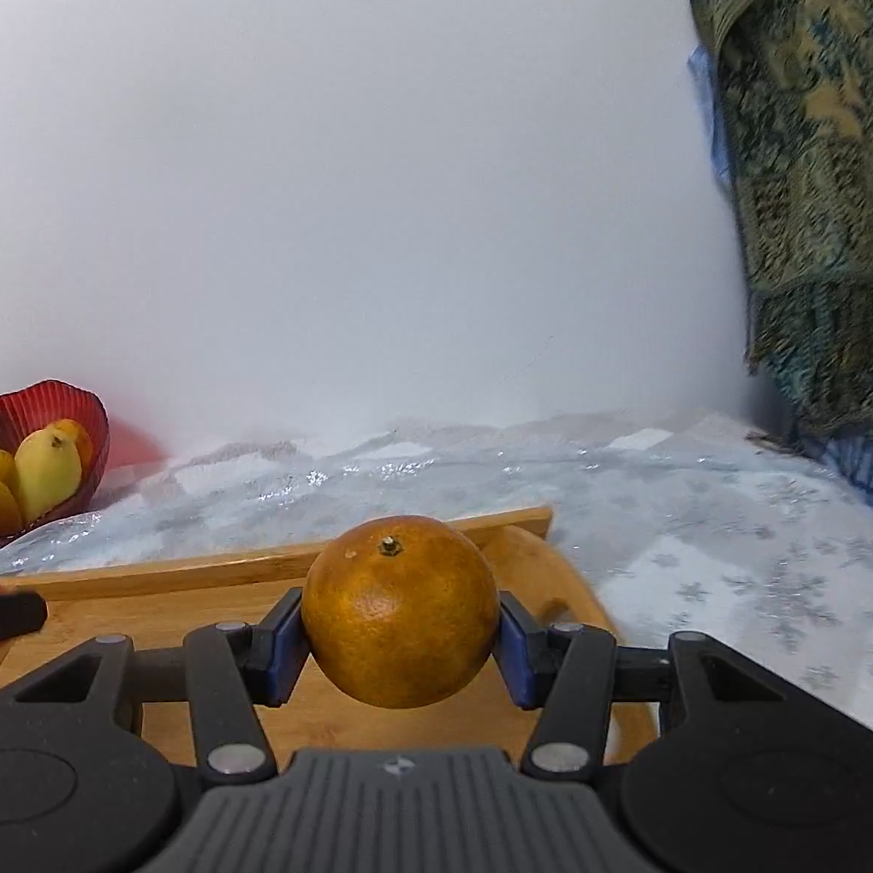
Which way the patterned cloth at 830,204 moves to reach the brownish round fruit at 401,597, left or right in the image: left.
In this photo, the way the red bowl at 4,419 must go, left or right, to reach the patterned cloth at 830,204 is right.
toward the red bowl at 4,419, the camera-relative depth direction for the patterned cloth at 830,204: farther
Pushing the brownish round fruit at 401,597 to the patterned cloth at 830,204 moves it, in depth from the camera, farther
